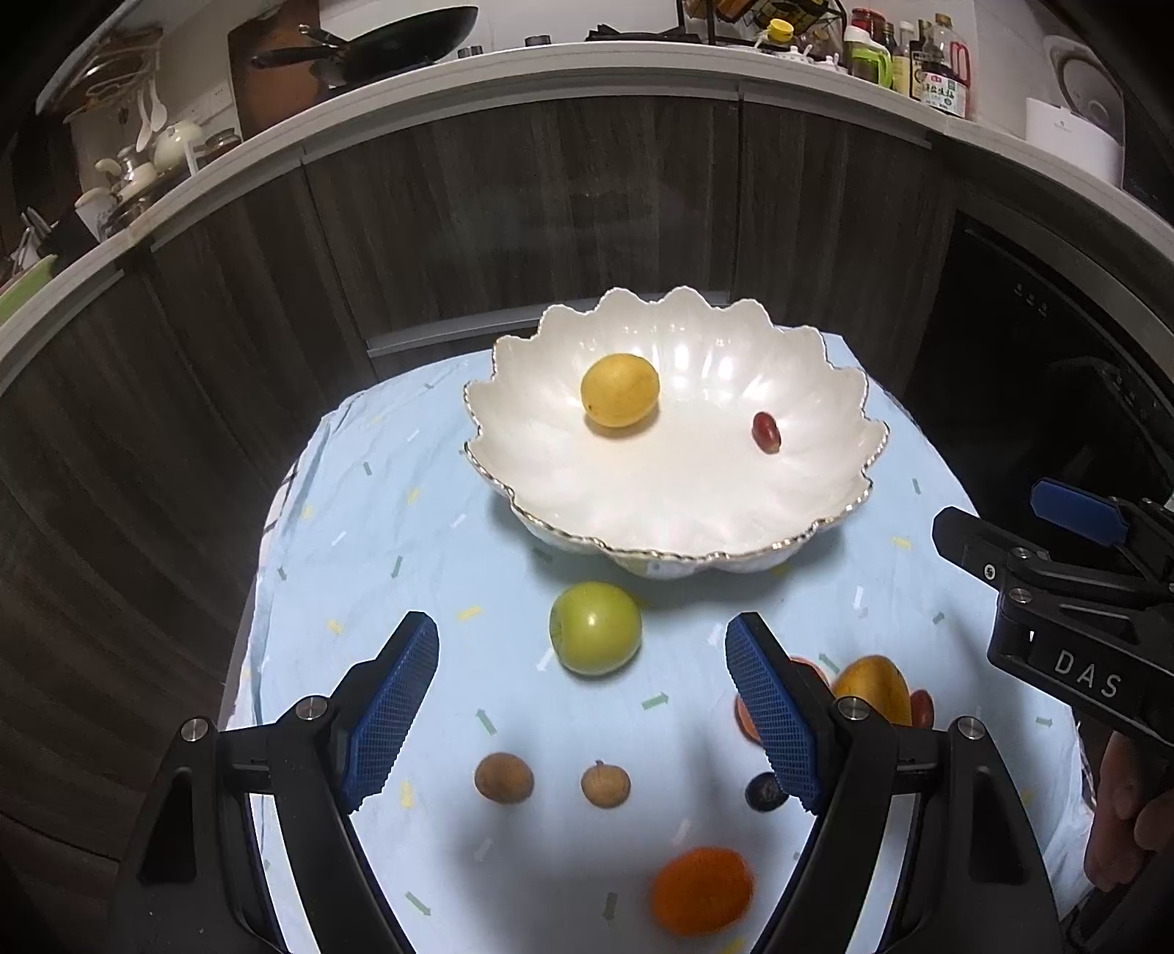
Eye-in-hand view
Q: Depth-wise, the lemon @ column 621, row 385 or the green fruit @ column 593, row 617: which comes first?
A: The green fruit.
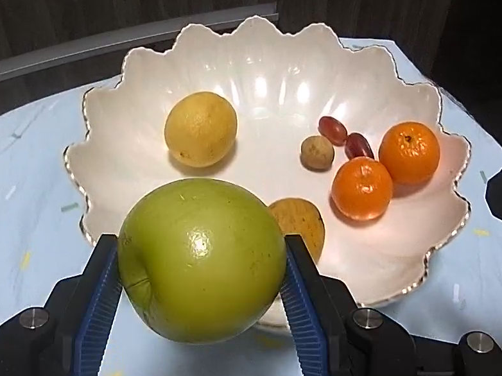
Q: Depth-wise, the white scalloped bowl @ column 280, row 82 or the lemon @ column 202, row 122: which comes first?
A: The lemon.
